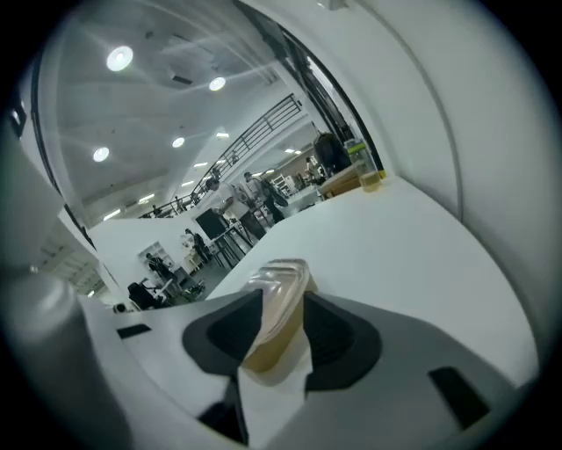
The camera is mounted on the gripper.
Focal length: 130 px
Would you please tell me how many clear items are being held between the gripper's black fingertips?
There is one clear item held between the black fingertips.

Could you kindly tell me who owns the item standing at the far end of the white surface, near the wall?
I'm afraid the photo can't show who owns that item.

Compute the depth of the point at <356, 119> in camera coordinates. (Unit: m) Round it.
roughly 1.0m

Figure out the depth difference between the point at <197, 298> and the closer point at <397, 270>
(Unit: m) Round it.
roughly 2.2m

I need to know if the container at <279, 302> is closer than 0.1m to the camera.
nope

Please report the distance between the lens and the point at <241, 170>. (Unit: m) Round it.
roughly 5.8m

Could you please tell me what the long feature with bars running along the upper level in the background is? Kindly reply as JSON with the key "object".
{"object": "railing"}

